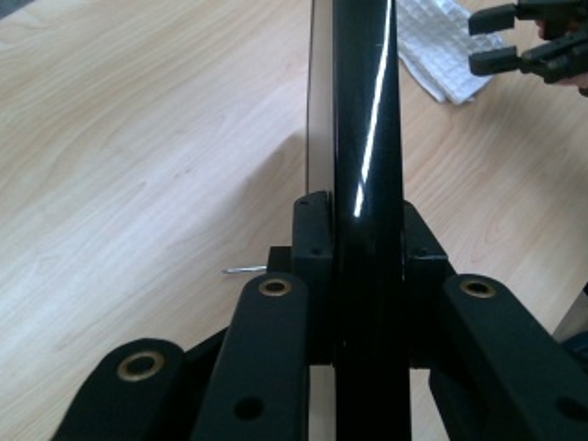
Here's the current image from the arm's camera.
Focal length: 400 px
is pixel (10,105) behind pixel (557,113) depth-wise
Reply YES or NO.
NO
Please tell me the depth of pixel (348,39) as seen from the camera.
3.4 inches
How far does the camera sit from pixel (72,67)?
14.3 inches
